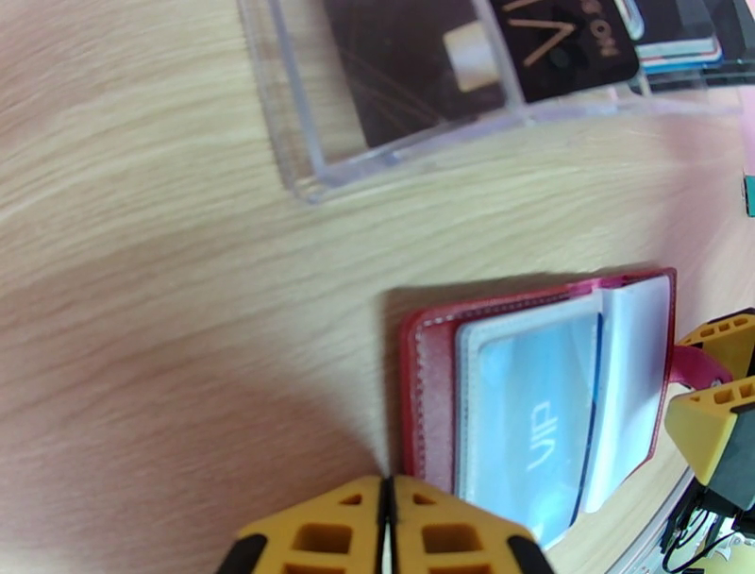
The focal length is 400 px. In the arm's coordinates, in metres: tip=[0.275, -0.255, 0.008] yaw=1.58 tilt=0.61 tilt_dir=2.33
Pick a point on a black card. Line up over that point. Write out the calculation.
Black card: pixel (570, 46)
Where the gripper would land: (383, 483)
Gap right in the picture ≈ 0.003 m
Gap up in the picture ≈ 0.088 m
Picture right, in the arm's axes = (cos(yaw), sin(yaw)) = (cos(1.58), sin(1.58)) = (-0.009, 1.000)
Picture up, in the arm's axes = (-sin(yaw), cos(yaw)) = (-1.000, -0.009)
Move = gap right × picture right + gap up × picture up = 0.003 × (-0.009, 1.000) + 0.088 × (-1.000, -0.009) = (-0.088, 0.002) m
Target = tip + move = (0.275, -0.255) + (-0.088, 0.002) = (0.187, -0.253) m
Distance to move = √((-0.088)² + 0.002²) = 0.088 m
Lined up before moving (within 0.02 m)? 0.088 ≥ 0.02, so no
